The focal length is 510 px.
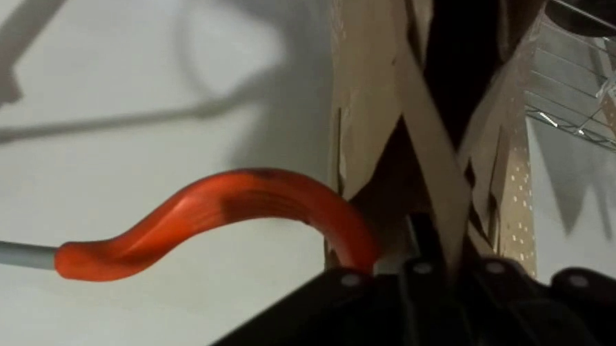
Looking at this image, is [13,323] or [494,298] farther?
[13,323]

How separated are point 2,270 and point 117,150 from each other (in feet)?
0.527

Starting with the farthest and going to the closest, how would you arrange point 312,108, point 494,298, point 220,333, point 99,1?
point 312,108, point 99,1, point 220,333, point 494,298

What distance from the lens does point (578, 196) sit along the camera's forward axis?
0.965 metres

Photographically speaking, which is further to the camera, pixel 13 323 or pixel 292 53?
pixel 292 53

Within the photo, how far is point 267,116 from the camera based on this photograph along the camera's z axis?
2.203ft

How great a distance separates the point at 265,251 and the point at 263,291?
0.154 ft

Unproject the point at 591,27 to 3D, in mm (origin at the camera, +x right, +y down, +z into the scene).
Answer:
(457, -234, 801)

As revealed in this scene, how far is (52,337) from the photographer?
432mm

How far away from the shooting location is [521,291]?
0.113 metres

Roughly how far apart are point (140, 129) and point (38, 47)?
0.433ft

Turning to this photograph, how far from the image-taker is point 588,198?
0.977 m

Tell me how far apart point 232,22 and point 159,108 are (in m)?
0.202

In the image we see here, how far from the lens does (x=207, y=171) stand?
58.7cm

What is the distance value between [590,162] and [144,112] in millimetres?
928

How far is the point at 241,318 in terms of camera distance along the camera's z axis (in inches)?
20.24

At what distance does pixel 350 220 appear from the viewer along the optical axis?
170 mm

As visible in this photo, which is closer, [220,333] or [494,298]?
[494,298]

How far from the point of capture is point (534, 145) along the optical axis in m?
0.978

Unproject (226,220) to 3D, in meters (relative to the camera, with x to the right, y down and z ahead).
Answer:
(-0.030, 0.018, 0.192)

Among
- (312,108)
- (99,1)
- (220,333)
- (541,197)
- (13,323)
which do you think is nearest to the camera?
(13,323)

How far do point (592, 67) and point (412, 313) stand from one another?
1.455m

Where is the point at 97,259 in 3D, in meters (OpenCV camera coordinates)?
(-0.080, 0.033, 0.198)
